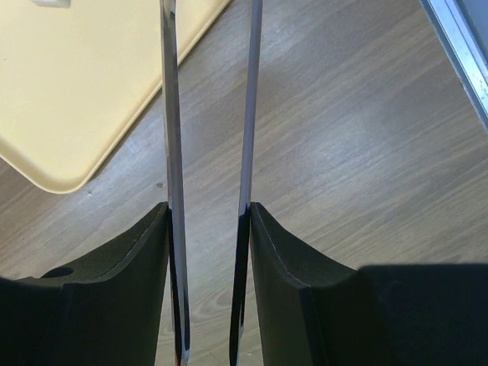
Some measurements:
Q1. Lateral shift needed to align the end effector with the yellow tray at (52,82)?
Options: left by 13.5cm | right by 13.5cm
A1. left by 13.5cm

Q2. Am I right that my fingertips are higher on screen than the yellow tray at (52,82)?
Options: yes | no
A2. no

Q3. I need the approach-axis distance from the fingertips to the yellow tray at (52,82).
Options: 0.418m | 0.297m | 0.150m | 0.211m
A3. 0.150m

